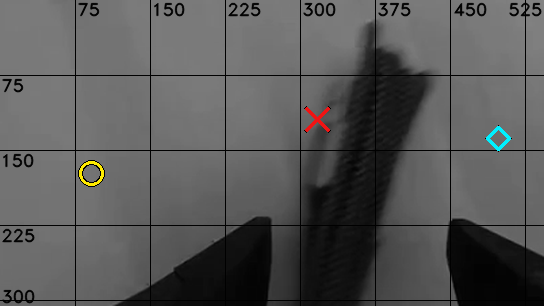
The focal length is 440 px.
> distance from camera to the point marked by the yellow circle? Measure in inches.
5 inches.
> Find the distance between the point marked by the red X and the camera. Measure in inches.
5 inches.
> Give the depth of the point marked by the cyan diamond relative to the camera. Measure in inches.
5 inches.
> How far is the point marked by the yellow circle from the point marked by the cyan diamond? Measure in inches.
5 inches.
